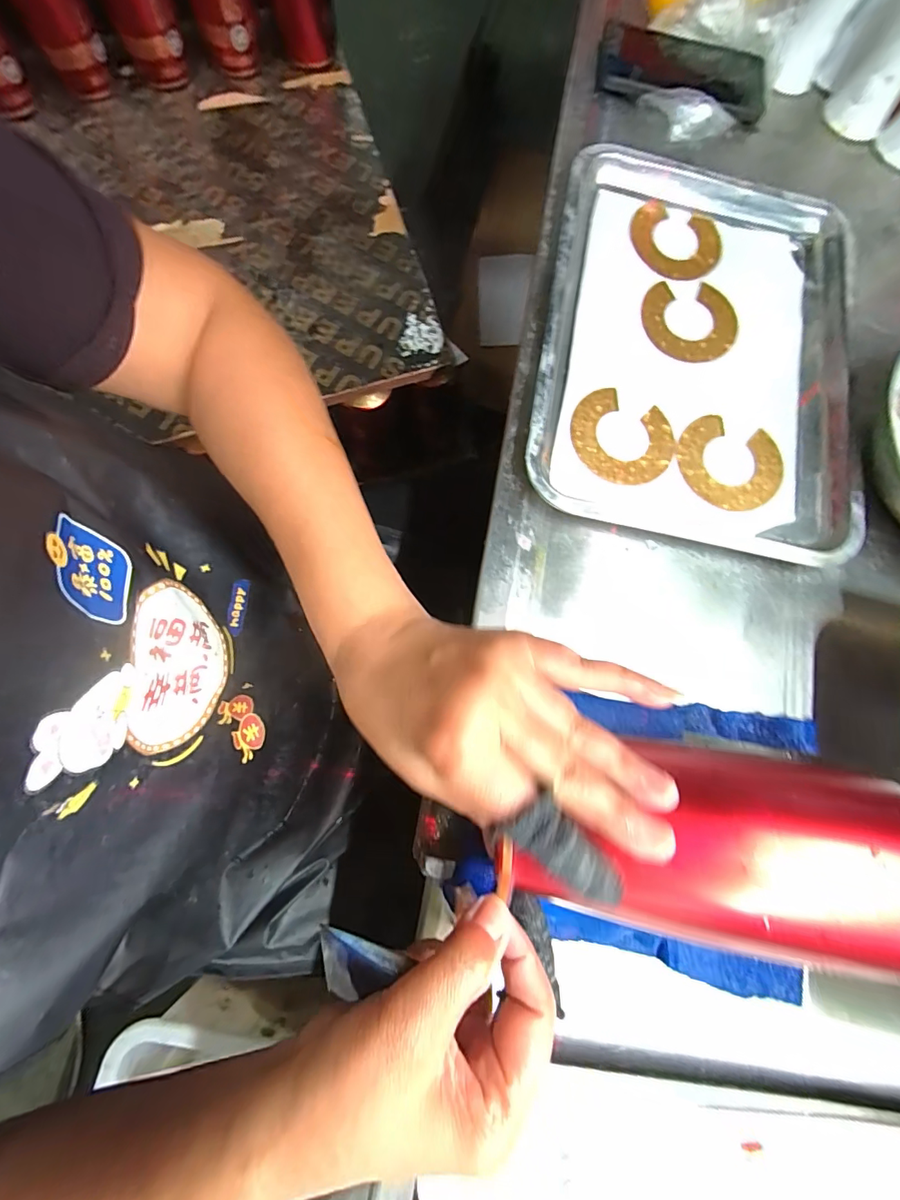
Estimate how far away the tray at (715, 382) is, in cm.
36.1
